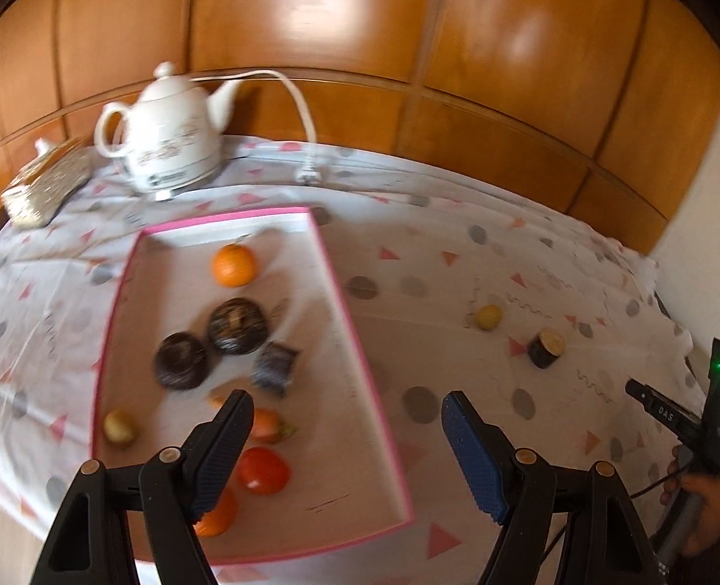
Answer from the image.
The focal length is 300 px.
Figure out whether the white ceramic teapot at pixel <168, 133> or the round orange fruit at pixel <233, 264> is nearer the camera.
round orange fruit
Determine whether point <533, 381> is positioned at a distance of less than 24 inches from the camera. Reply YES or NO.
YES
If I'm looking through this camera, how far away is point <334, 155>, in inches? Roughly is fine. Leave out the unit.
18
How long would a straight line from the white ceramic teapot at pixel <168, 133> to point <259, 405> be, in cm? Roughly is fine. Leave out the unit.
35
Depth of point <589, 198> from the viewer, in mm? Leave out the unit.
483
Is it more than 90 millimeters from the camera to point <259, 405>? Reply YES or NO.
YES
